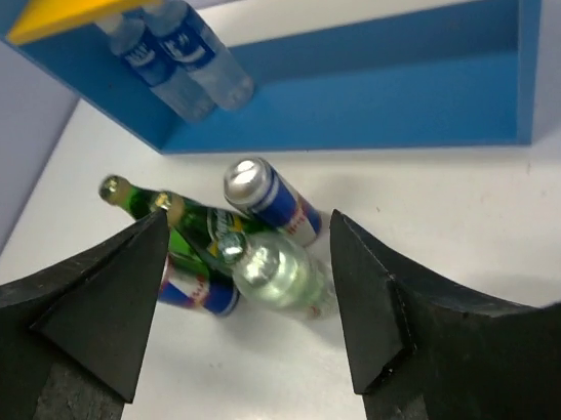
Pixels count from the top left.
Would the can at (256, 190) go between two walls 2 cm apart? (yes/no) No
